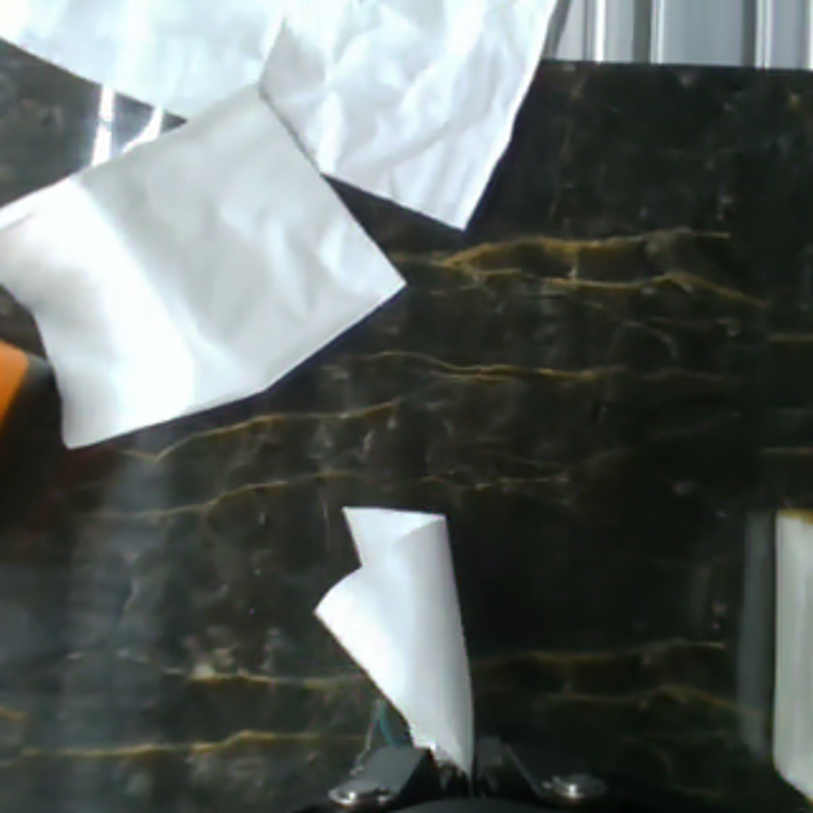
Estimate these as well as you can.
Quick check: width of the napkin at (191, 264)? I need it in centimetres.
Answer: The real-world width of the napkin at (191, 264) is close to 11.1 cm.
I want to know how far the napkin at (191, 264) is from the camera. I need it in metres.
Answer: The camera is separated from the napkin at (191, 264) by 0.382 m.
